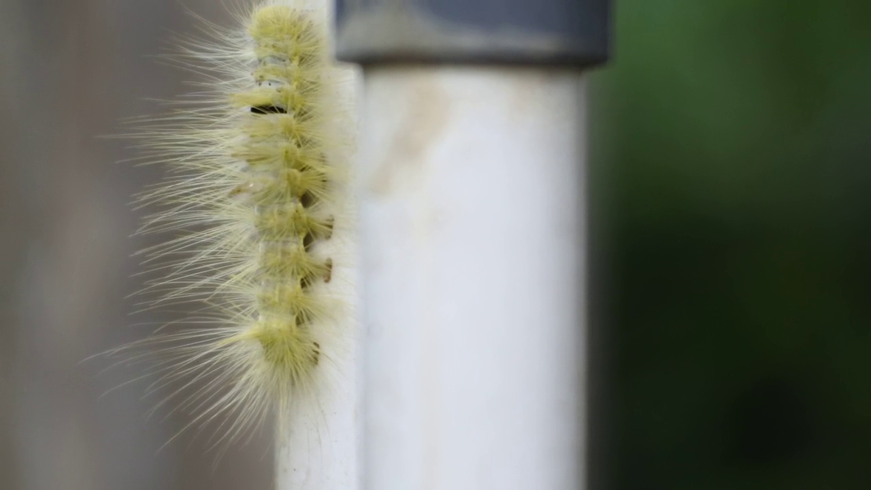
Tell me if the white pipe @ x=475, y=278 is wider than 4 cm.
Answer:
no
From where this photo was taken, how far away is the white pipe @ x=475, y=278?
Answer:
Close to 13 cm.
